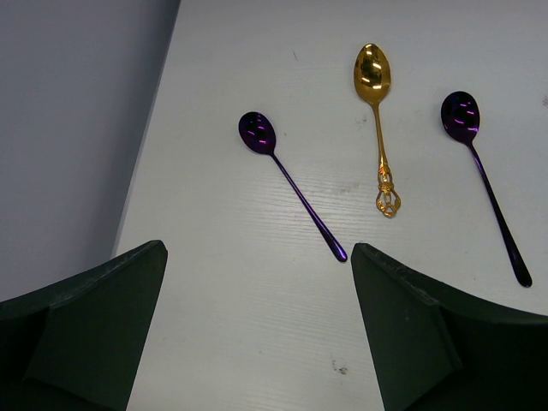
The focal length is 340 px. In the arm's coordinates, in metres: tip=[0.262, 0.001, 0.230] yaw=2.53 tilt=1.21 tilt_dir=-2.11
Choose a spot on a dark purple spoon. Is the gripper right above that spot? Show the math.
Dark purple spoon: pixel (255, 128)
Going straight down, the gripper lands at: (306, 292)
Offset right in the picture ≈ -0.051 m
Offset up in the picture ≈ 0.186 m
Picture right, in the arm's axes = (cos(yaw), sin(yaw)) = (cos(2.53), sin(2.53)) = (-0.819, 0.574)
Picture up, in the arm's axes = (-sin(yaw), cos(yaw)) = (-0.574, -0.819)
Move = offset right × picture right + offset up × picture up = -0.051 × (-0.819, 0.574) + 0.186 × (-0.574, -0.819) = (-0.065, -0.182) m
Goal = tip + move = (0.262, 0.001) + (-0.065, -0.182) = (0.197, -0.181) m
Length of the move = √((-0.065)² + (-0.182)²) = 0.193 m
Lined up (within 0.02 m)? 0.193 ≥ 0.02, so no
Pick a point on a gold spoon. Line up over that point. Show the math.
Gold spoon: pixel (372, 68)
Going straight down, the gripper lands at: (306, 292)
Offset right in the picture ≈ 0.087 m
Offset up in the picture ≈ 0.243 m
Picture right, in the arm's axes = (cos(yaw), sin(yaw)) = (cos(2.53), sin(2.53)) = (-0.819, 0.574)
Picture up, in the arm's axes = (-sin(yaw), cos(yaw)) = (-0.574, -0.819)
Move = offset right × picture right + offset up × picture up = 0.087 × (-0.819, 0.574) + 0.243 × (-0.574, -0.819) = (-0.211, -0.149) m
Goal = tip + move = (0.262, 0.001) + (-0.211, -0.149) = (0.051, -0.148) m
Length of the move = √((-0.211)² + (-0.149)²) = 0.258 m
Lined up already (within 0.02 m)? 0.258 ≥ 0.02, so no
